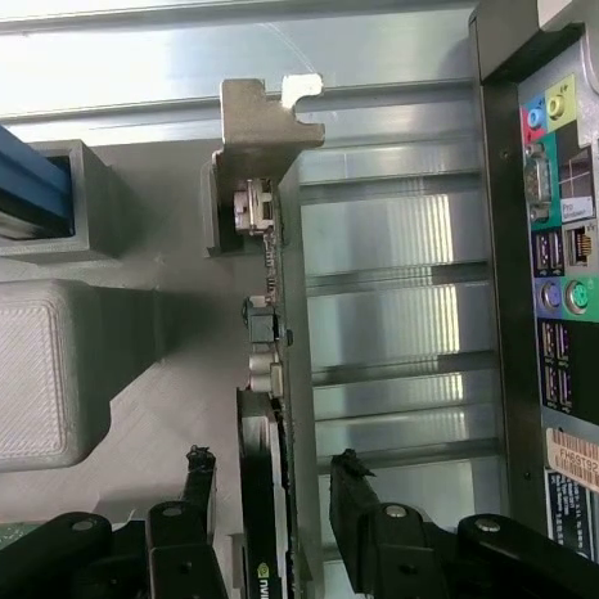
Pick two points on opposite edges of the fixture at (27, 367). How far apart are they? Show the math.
Real size ≈ 2.7 cm
Edge pixels: (22, 282), (35, 468)
Size in the image = √((35 - 22)² + (468 - 282)²) = 186 px
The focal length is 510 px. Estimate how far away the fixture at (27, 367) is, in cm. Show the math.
Depth = focal length · real size / size in the image = 510 · 2.7 / 186 = 7.4 cm
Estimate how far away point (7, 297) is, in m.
0.073
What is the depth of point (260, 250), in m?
0.211
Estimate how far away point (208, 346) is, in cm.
21.7
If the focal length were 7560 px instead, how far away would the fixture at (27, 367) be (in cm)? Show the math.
Depth = focal length · real size / size in the image = 7560 · 2.7 / 186 = 109.7 cm
